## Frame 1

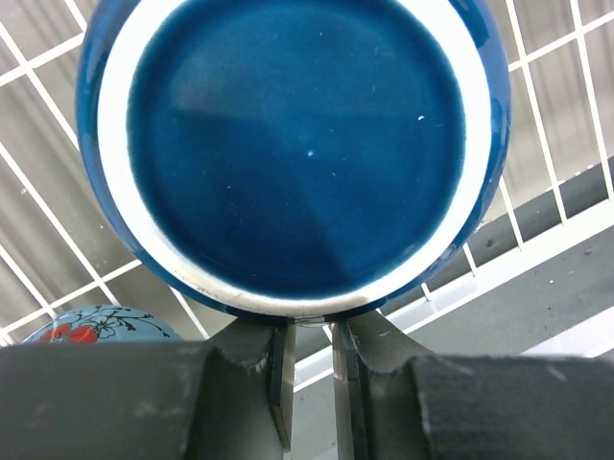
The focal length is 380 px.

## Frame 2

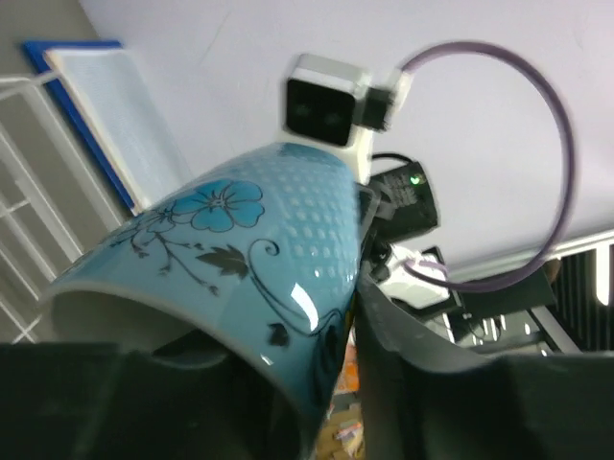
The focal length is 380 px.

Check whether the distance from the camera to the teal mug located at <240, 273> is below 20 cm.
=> yes
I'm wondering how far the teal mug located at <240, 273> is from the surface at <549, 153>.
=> 80.4 cm
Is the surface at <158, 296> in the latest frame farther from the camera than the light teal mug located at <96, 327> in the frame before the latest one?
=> no
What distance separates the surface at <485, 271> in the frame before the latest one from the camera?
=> 18.6 cm
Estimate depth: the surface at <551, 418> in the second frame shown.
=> 3.0 cm
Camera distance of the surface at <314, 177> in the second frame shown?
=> 13.3 cm
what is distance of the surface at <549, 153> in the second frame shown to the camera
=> 71.8 cm
